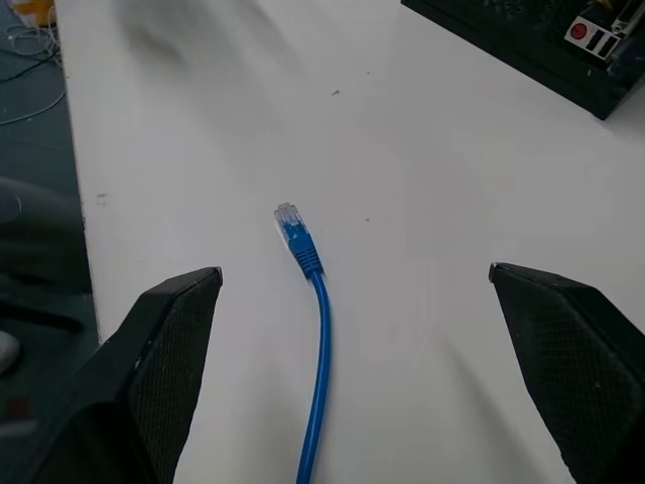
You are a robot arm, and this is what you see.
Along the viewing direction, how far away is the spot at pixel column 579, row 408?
around 7cm
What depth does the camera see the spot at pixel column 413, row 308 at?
around 19cm
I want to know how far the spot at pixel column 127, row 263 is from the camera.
around 19cm
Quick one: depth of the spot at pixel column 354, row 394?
around 16cm
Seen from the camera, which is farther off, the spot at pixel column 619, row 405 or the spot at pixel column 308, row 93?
the spot at pixel column 308, row 93
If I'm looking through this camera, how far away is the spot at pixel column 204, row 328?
around 9cm
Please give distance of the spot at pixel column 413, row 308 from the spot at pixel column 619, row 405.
around 13cm
